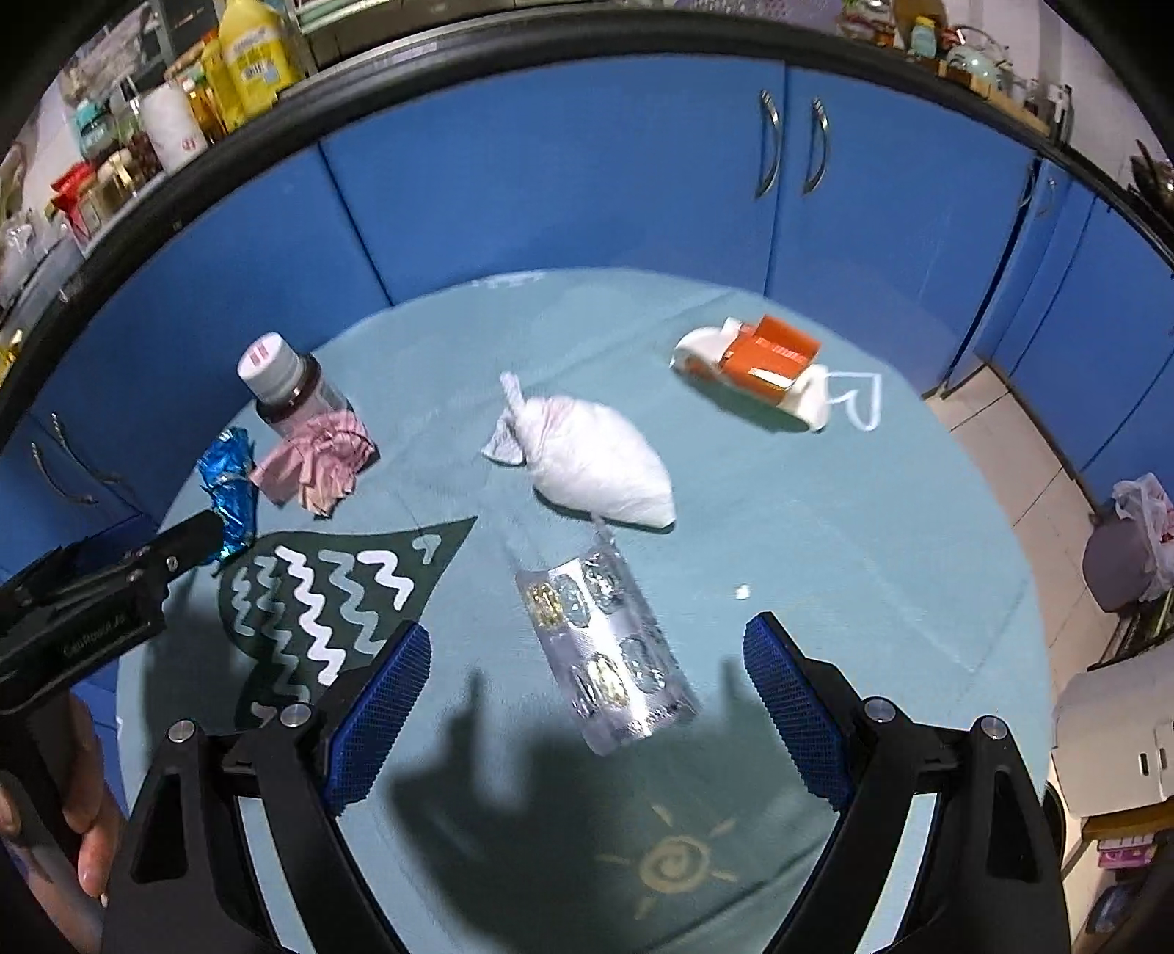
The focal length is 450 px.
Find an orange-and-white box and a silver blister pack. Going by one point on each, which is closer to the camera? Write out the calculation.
Orange-and-white box: at (763, 363), depth ≈ 18.0 cm
Silver blister pack: at (613, 653), depth ≈ 15.6 cm
Depths: 15.6 < 18.0
Answer: silver blister pack
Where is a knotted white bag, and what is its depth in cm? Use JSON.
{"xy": [597, 462], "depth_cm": 17.2}
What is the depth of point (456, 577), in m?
0.180
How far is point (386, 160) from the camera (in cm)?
21.2
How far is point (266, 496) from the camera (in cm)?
20.5
